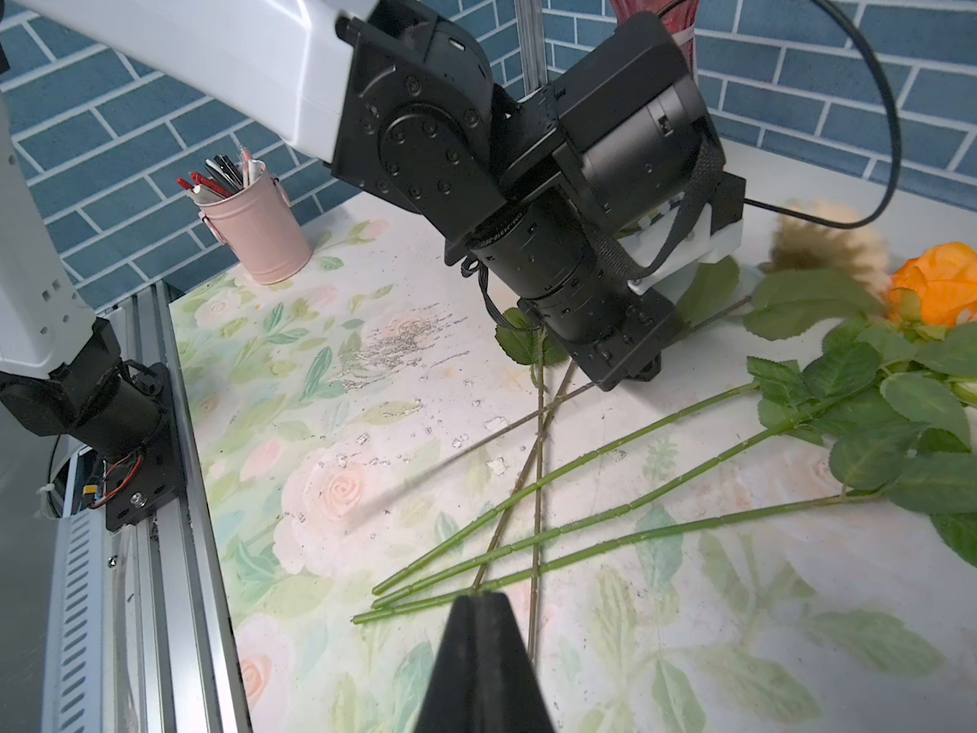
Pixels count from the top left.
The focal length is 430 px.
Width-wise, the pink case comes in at 8.7cm.
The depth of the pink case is 52.0cm.
